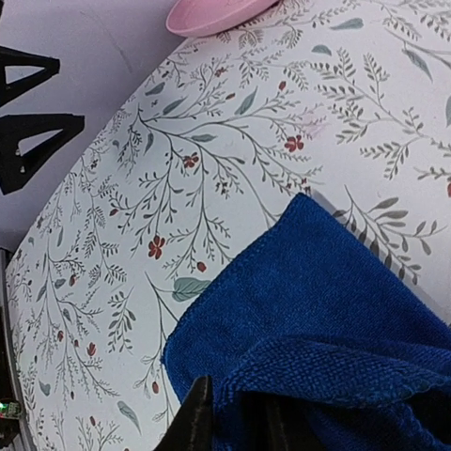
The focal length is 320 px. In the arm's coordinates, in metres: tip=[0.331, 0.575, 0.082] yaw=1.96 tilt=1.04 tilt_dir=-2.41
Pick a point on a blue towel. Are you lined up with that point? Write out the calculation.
Blue towel: pixel (335, 311)
Where the gripper would land if lowered straight down: (306, 383)
Error right in the image ~ 0.020 m
Error up in the image ~ 0.034 m
Image right, in the arm's axes = (cos(yaw), sin(yaw)) = (cos(1.96), sin(1.96)) = (-0.379, 0.925)
Image up, in the arm's axes = (-sin(yaw), cos(yaw)) = (-0.925, -0.379)
Move = error right * image right + error up * image up = 0.020 * (-0.379, 0.925) + 0.034 * (-0.925, -0.379) = (-0.039, 0.006) m
New position = tip + move = (0.331, 0.575) + (-0.039, 0.006) = (0.292, 0.581) m
Distance to move = sqrt((-0.039)**2 + 0.006**2) = 0.039 m
Lined up (within 0.02 m)? 0.039 >= 0.02, so no
